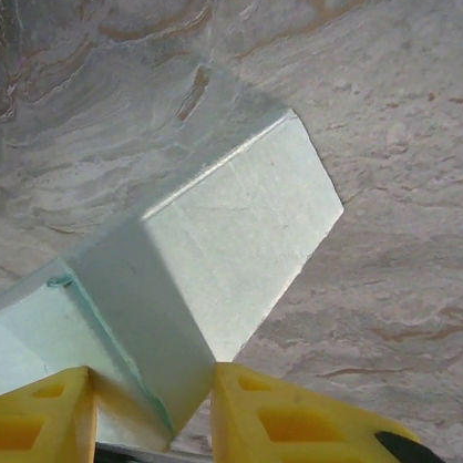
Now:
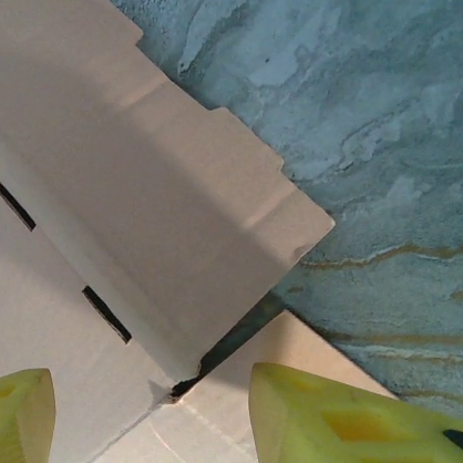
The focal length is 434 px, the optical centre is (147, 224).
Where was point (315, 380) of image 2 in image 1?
on the gripper
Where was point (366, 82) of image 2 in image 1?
out of view
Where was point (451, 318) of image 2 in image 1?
[174, 4]
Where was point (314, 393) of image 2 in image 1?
on the gripper
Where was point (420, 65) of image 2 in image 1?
out of view
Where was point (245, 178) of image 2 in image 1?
out of view
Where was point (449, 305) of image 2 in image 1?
out of view
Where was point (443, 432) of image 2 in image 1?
on the gripper
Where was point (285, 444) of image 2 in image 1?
on the gripper
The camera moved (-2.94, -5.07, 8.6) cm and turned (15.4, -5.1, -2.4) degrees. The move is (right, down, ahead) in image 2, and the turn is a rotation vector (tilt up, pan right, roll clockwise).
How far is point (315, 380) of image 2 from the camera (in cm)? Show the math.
Same point in image 1: it moves with the camera, so can't triangulate
Estimated depth ≈ 8.1 cm
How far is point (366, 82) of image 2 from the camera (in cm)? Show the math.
Same point in image 1: out of view, so can't triangulate
Estimated depth ≈ 7.7 cm
